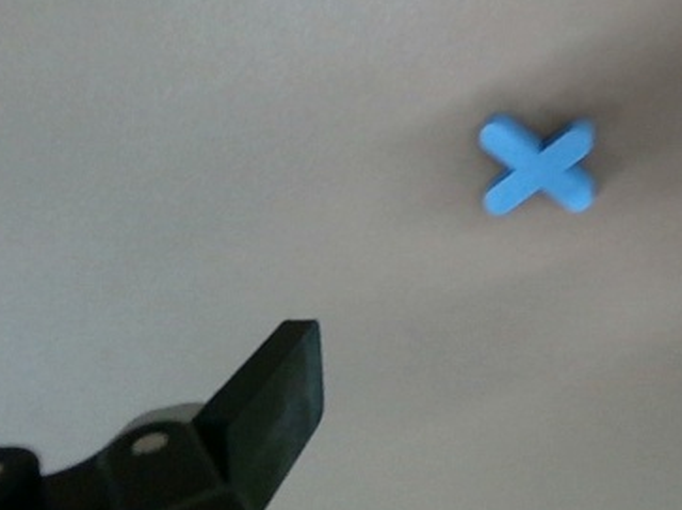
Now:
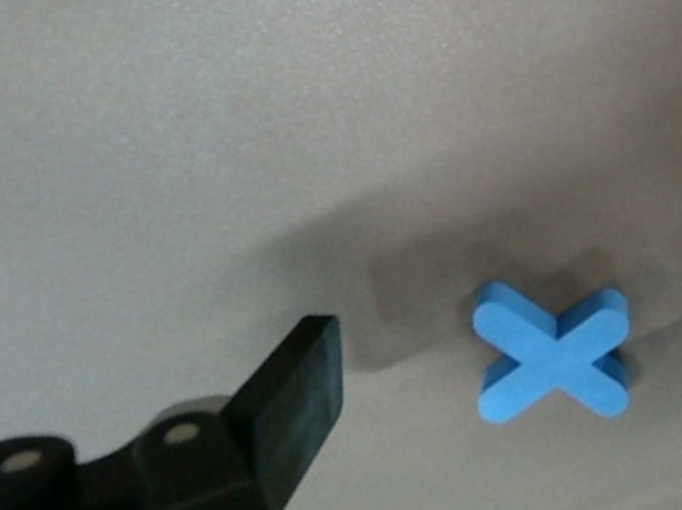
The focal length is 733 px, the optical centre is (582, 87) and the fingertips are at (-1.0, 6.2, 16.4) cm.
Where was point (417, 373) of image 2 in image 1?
[439, 181]
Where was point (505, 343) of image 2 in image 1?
[503, 155]
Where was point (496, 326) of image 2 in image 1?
[496, 144]
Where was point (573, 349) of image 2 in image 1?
[552, 159]
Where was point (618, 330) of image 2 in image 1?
[584, 146]
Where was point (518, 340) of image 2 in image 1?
[512, 153]
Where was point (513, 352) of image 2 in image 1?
[508, 162]
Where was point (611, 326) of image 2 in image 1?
[579, 143]
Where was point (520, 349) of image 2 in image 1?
[514, 159]
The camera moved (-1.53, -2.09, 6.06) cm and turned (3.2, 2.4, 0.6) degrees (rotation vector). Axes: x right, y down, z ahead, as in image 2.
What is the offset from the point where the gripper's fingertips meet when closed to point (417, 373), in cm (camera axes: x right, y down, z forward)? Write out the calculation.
Same point in image 1: (439, 181)
Lens distortion: small
Without the rotation = (439, 181) rotated by (-3.2, -2.4, -0.6) degrees = (407, 226)
Shift in y = 226 − 373 = -147 px
Pixels from centre = 226 − 87 = 139 px
Depth = (focal length × move down − pixels from centre × move ahead) ÷ shift = (733 × (-2.09) − 139 × 6.06) ÷ (-147) = (-1531.97 − 842.34) ÷ (-147) = -2374.31 ÷ (-147) = 16.2 cm
Right of the camera = (x − centre x) × depth ÷ focal length = (417 − 582) × 16.2 ÷ 733 = -3.6 cm
Down from the camera = (y − centre y) × depth ÷ focal length = (373 − 87) × 16.2 ÷ 733 = 6.3 cm
Offset = (right, down, depth) − fingertips = (-3.6, 6.3, 16.2) − (-1.0, 6.2, 16.4) = (-2.6, 0.1, -0.2) cm
Is that point where the fingertips would close? maybe
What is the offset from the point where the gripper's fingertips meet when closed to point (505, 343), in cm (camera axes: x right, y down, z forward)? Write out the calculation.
Same point in image 1: (503, 155)
Lens distortion: small
Without the rotation = (503, 155) rotated by (-3.2, -2.4, -0.6) degrees = (472, 198)
Shift in y = 198 − 343 = -145 px
Pixels from centre = 198 − 87 = 111 px
Depth = (focal length × move down − pixels from centre × move ahead) ÷ shift = (733 × (-2.09) − 111 × 6.06) ÷ (-145) = (-1531.97 − 672.66) ÷ (-145) = -2204.63 ÷ (-145) = 15.2 cm
Right of the camera = (x − centre x) × depth ÷ focal length = (505 − 582) × 15.2 ÷ 733 = -1.6 cm
Down from the camera = (y − centre y) × depth ÷ focal length = (343 − 87) × 15.2 ÷ 733 = 5.3 cm
Offset = (right, down, depth) − fingertips = (-1.6, 5.3, 15.2) − (-1.0, 6.2, 16.4) = (-0.6, -0.9, -1.2) cm
Is that point where the fingertips would close? yes
